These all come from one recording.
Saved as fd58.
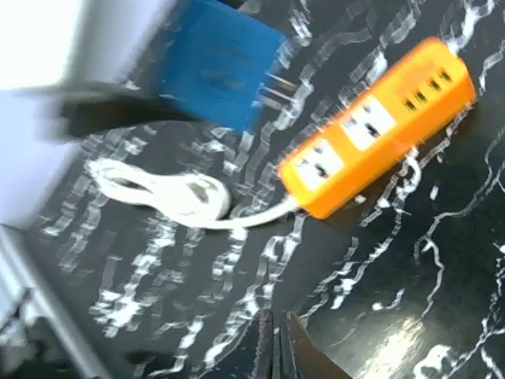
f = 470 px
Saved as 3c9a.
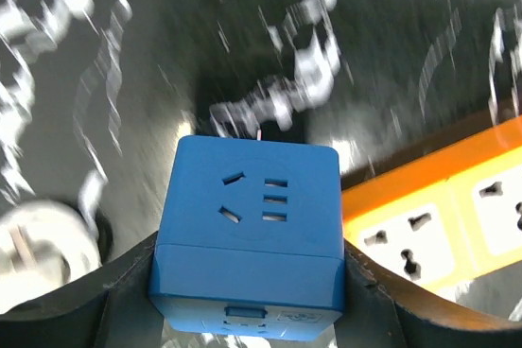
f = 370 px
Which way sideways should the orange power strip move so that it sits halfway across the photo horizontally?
Left
